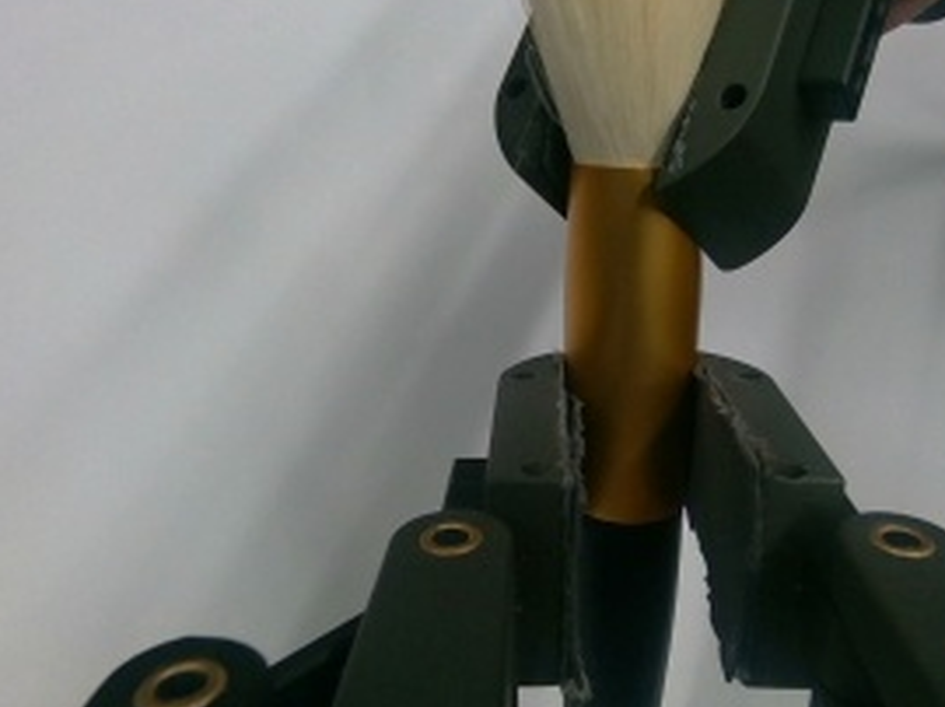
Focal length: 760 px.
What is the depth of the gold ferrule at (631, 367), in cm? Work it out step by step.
Actual size ≈ 4.2 cm
Opposite edges: (631, 169), (631, 523)
Size in pixels = 523 - 169 = 354 px
Distance = focal length × actual size / size in pixels = 760 × 4.2 / 354 = 9.0 cm
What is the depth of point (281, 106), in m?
0.295
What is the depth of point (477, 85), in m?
0.310
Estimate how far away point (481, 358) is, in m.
0.239
